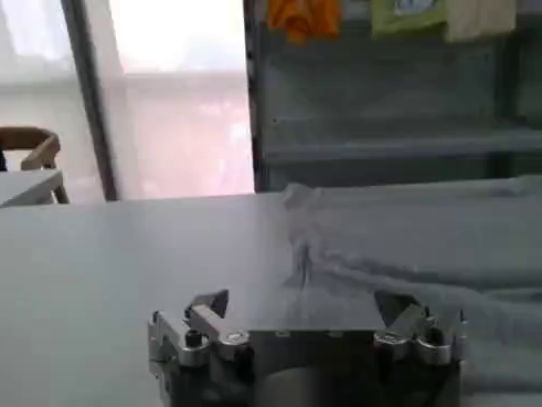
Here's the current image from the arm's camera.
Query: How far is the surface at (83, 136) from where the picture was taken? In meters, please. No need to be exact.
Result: Approximately 1.64 m.
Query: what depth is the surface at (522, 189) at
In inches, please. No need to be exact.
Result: The surface at (522, 189) sits about 19 in away.
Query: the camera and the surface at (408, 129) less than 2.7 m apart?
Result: yes
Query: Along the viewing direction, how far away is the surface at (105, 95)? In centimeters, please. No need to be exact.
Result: 157 cm from the camera.
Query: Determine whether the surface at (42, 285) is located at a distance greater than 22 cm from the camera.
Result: yes
